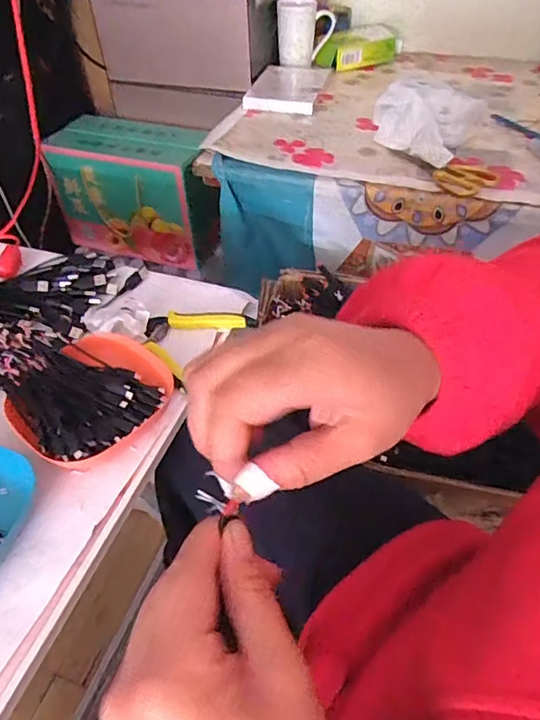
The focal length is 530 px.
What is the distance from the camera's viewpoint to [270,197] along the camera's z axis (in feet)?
2.713

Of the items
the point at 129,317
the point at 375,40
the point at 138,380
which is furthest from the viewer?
the point at 375,40

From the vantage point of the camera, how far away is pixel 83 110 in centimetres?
111.3

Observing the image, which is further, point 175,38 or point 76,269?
point 175,38

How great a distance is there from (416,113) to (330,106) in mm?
223

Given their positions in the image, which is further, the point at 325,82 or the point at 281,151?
the point at 325,82

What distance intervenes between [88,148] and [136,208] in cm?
14.0

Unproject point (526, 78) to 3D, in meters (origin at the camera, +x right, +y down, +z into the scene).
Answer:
(0.499, -0.548, 1.026)

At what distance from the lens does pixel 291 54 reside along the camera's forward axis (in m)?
1.050

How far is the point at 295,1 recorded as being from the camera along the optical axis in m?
1.028

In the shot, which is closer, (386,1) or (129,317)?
(129,317)

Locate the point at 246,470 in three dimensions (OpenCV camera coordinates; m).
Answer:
(-0.010, 0.047, 0.224)

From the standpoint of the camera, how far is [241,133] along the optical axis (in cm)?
87.1

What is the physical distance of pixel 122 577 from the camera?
894 mm

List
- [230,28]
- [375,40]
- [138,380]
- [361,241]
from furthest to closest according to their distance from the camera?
[375,40] > [230,28] > [361,241] > [138,380]

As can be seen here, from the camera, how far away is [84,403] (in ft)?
1.576

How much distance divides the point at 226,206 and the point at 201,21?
37.5cm

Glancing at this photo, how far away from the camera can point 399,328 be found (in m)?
0.277

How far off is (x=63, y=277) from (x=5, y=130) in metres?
0.528

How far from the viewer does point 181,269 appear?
1.146 meters

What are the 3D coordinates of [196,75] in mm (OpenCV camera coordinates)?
(-147, -568, 1050)

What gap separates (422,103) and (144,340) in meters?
0.575

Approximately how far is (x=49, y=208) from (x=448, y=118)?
810mm
